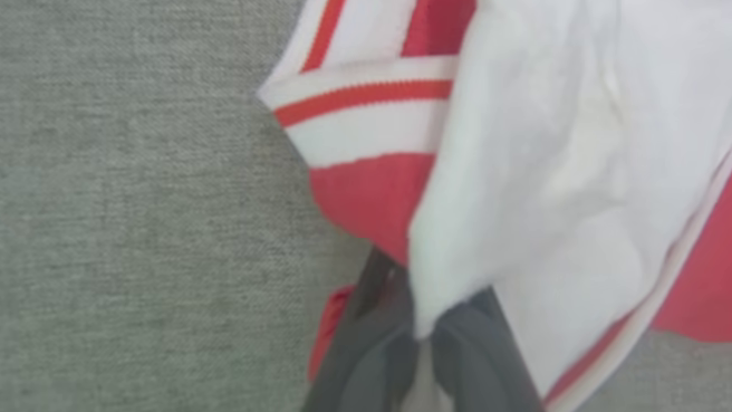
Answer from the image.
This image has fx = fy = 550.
Question: the depth at the white sleeve at (616, 109)?
Options: 4.1 cm | 6.6 cm | 17.0 cm | 10.6 cm
Answer: 10.6 cm

Question: How far does the white sleeve at (616, 109) sit from the surface at (336, 289)?
Options: 22.2 cm | 13.1 cm | 7.7 cm
Answer: 7.7 cm

Question: Out of the surface at (49, 12) and the surface at (693, 41), which is closer in?
Options: the surface at (49, 12) | the surface at (693, 41)
Answer: the surface at (693, 41)

